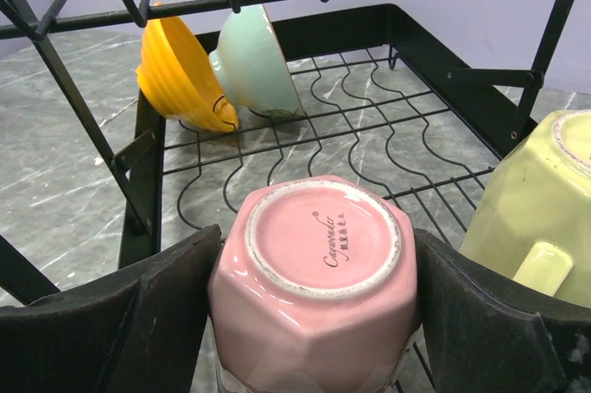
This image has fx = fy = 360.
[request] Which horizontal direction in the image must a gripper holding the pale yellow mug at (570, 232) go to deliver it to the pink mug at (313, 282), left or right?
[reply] Left.
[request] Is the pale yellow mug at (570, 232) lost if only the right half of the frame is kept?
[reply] No.
